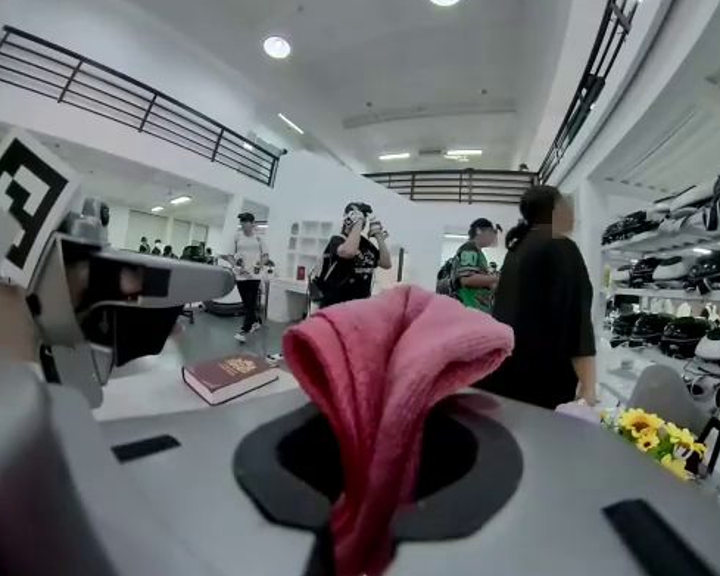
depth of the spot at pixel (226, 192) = 3.960 meters
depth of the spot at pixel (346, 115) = 5.483 meters
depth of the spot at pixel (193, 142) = 3.308 meters
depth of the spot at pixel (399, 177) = 4.971 meters
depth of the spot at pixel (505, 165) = 5.198 meters
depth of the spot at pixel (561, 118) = 2.636 meters
